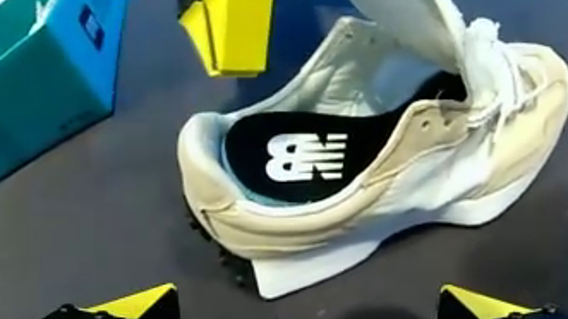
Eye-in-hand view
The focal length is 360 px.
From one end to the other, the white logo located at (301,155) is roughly 3.9 centimetres.
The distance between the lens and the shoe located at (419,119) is 15.0 centimetres.
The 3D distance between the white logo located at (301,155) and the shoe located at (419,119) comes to 6.9 centimetres.
